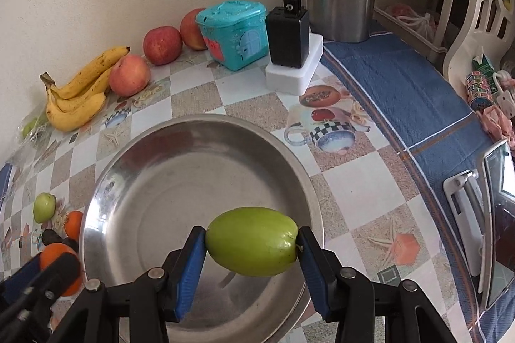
### what move in the camera's directions, left/right, up/down and forward/back, gets the steel bowl at <191, 169> to where the orange at <72, 222> is? Give it in inches.
left: 5.8 / down: 2.4 / back: 1.3

### In the wrist camera's frame, what's the left/right, up/down and forward/back translation from the green mango at <253, 241> to the steel bowl at <191, 169>? Give it in inches.
left: 2.5 / up: 1.6 / forward: 4.7

### Is the width of the green mango smaller than 1 in?
no

